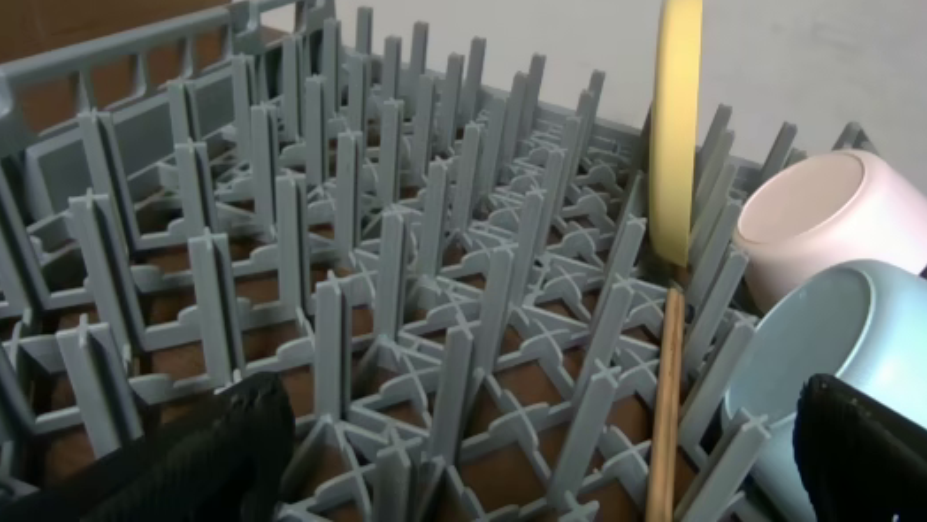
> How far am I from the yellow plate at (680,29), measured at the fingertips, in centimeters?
24.1
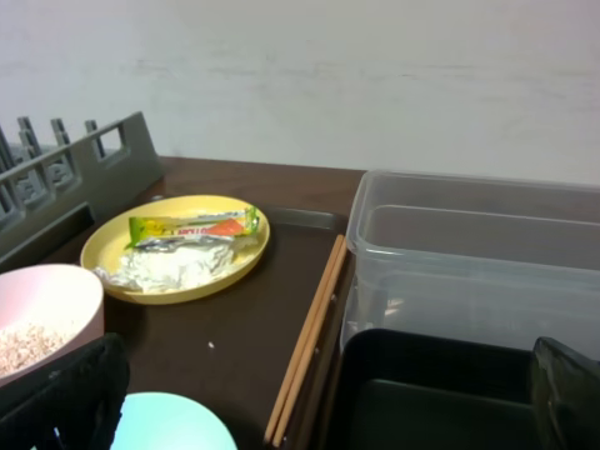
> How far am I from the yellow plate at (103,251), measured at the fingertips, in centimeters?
39.1
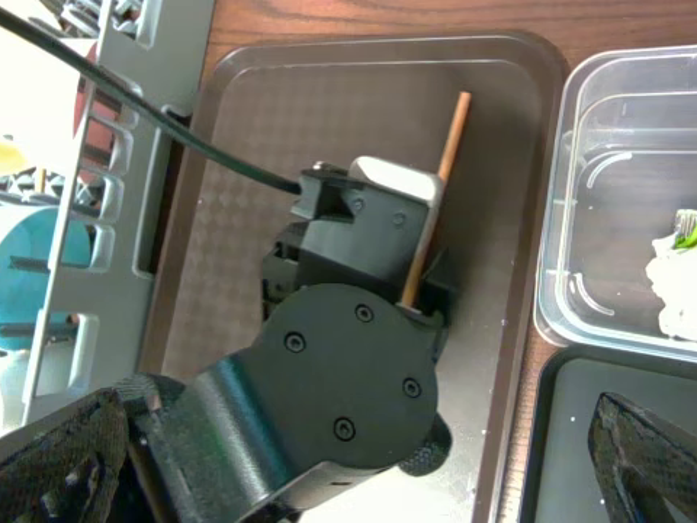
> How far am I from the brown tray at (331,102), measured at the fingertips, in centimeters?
32.6
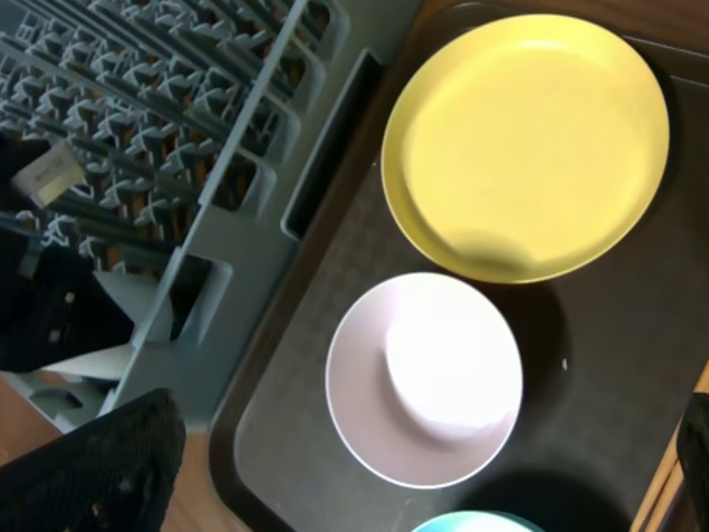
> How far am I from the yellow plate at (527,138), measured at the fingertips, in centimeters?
28.0
